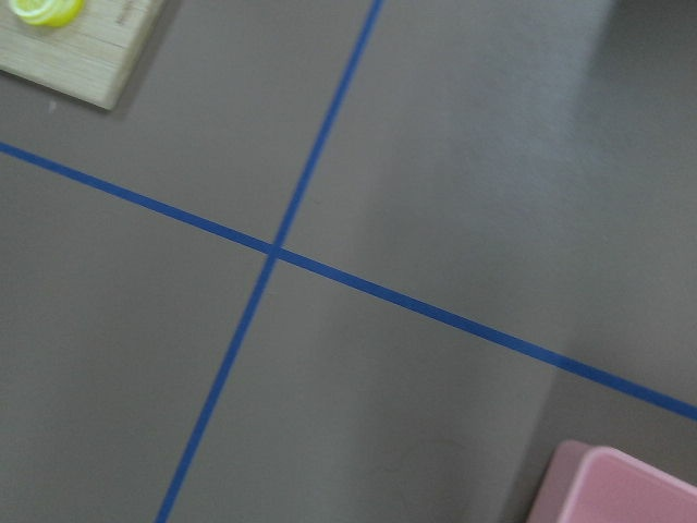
Need depth of the spot at (173, 75) from the camera. A rough figure will do. Tell me briefly.
=> Depth: 52 cm.
Depth estimate for the spot at (111, 156), please. A rough figure will do. Tell me briefly.
=> I'd estimate 52 cm.
Give me the depth of the spot at (23, 78). A rough figure will do. Tell me briefly.
=> Roughly 56 cm.
Depth reading at the spot at (553, 98)? A rough figure will do. Tell me briefly.
=> About 45 cm from the camera.
Distance of the spot at (673, 469) from the lens? A rough figure will do. Tell me briefly.
=> Roughly 38 cm.
What depth would a depth sensor at the camera report for the spot at (368, 487)? A rough figure will do. Tell me briefly.
=> The camera is 42 cm from the spot at (368, 487).
